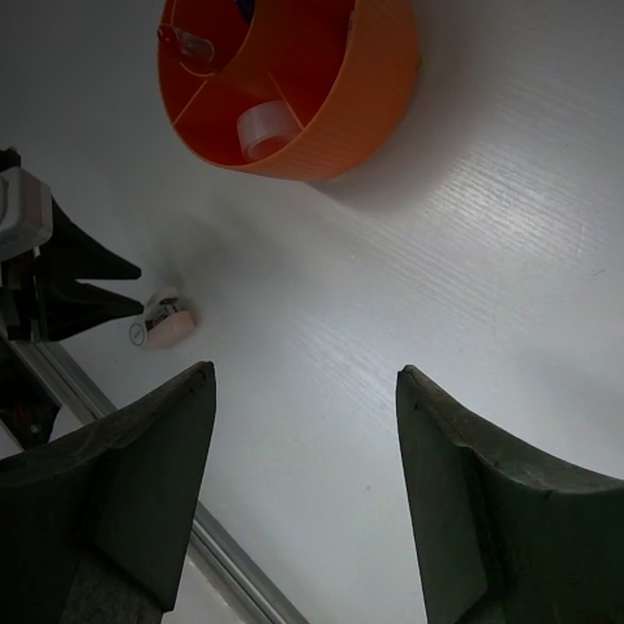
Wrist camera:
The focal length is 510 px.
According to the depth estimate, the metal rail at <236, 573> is 45.3 cm from the camera.
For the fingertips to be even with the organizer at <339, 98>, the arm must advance 16.4 cm.
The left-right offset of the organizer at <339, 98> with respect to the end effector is 1.2 cm to the right.
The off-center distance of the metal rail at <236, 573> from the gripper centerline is 7.3 cm to the left.
